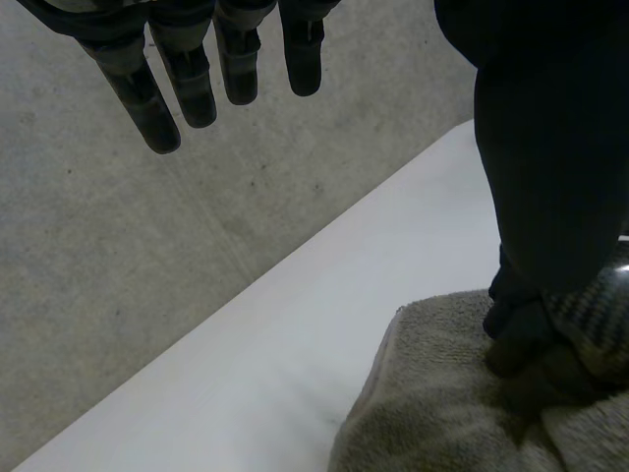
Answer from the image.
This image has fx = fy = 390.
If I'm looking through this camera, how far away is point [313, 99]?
Around 75.9 cm.
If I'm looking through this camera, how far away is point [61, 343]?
Around 58.1 cm.
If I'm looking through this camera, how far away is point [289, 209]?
Around 75.2 cm.
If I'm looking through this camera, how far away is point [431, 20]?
Around 89.5 cm.
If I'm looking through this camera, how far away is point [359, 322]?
Around 42.8 cm.
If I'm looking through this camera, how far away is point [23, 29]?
Around 53.5 cm.
